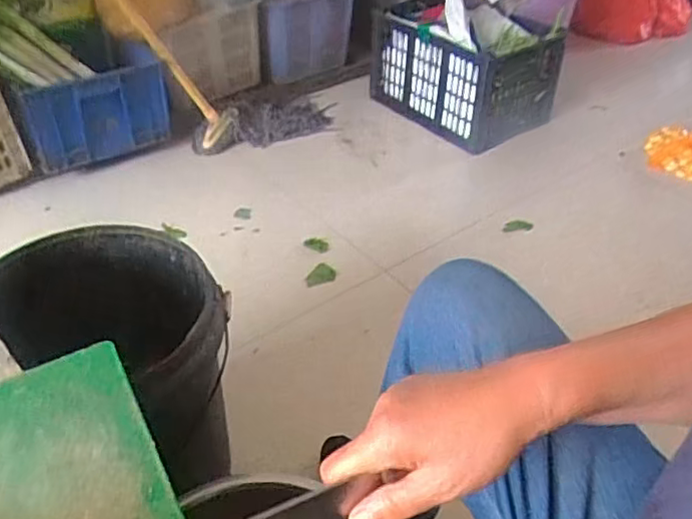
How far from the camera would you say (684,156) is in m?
1.592

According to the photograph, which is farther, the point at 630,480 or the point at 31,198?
the point at 31,198

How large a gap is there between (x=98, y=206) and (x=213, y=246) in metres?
0.476

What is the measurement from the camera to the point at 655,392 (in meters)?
0.385

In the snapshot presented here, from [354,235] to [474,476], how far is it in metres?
1.089

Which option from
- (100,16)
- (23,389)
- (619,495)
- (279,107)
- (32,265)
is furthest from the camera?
(279,107)

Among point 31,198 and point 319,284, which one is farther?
point 31,198

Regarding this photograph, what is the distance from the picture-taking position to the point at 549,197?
1.552m

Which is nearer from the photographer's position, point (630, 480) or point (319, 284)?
point (630, 480)

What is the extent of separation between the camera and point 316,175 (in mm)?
1611

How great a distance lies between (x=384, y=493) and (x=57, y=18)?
5.295ft

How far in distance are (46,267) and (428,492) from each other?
0.679 m

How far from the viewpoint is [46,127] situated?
1473mm

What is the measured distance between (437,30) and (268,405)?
1087mm

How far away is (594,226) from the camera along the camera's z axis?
58.59 inches

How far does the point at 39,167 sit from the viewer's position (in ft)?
4.967

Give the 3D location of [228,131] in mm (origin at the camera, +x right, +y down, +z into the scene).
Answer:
(-312, -340, 1656)

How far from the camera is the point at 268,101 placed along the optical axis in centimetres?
182.8

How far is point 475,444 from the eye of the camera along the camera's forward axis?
0.357 m

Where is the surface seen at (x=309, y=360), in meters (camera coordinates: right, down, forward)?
(-0.067, 0.186, 1.149)

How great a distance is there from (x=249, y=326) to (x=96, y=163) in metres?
0.700

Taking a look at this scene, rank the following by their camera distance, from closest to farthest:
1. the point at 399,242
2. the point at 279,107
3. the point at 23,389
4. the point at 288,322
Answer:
the point at 23,389 → the point at 288,322 → the point at 399,242 → the point at 279,107

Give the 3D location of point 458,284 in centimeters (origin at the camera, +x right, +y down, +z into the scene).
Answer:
(10.2, 2.2, 56.6)
